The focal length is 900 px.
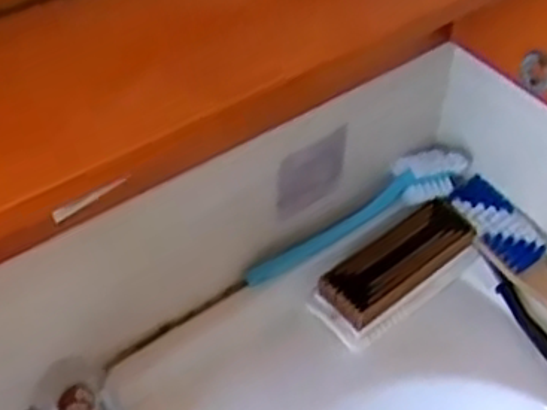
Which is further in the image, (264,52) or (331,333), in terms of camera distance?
(331,333)

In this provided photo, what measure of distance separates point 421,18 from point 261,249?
269 millimetres

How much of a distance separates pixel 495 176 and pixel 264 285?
0.709 ft

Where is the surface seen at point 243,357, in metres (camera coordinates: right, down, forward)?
(-0.024, 0.120, 0.708)

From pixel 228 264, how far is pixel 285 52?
0.253m

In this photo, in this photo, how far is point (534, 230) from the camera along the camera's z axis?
0.731 metres

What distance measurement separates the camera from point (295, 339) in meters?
0.708

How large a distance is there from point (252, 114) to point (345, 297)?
29.4 cm

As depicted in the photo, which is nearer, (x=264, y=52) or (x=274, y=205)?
(x=264, y=52)

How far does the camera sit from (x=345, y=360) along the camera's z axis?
70.2cm

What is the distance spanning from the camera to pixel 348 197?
2.413 feet

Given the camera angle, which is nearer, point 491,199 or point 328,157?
point 328,157

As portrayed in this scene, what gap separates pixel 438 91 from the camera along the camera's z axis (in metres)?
0.749

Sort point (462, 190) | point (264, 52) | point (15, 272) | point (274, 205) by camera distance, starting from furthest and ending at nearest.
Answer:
1. point (462, 190)
2. point (274, 205)
3. point (15, 272)
4. point (264, 52)

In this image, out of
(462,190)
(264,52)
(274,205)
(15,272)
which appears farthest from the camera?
(462,190)

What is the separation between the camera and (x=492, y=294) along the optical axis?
75.1 centimetres

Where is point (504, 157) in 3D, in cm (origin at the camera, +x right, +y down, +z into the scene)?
(18.8, -3.9, 73.0)

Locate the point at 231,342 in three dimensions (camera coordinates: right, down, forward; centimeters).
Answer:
(-3.3, 10.8, 71.0)

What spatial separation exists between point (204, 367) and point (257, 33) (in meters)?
0.328

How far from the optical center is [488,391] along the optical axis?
0.687 meters

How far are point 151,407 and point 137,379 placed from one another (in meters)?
0.024

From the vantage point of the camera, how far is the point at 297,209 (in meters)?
0.702

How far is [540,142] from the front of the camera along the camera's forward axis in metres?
0.683
